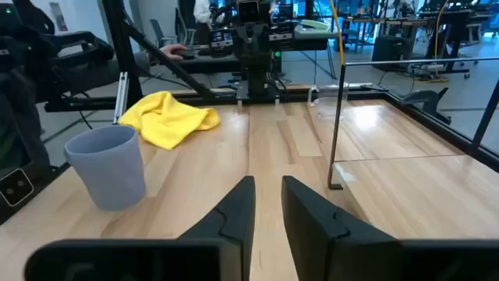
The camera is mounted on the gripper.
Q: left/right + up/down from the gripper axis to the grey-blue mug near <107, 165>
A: 19.0 cm left and 8.4 cm down
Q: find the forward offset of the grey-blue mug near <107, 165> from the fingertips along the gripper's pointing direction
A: 19.2 cm
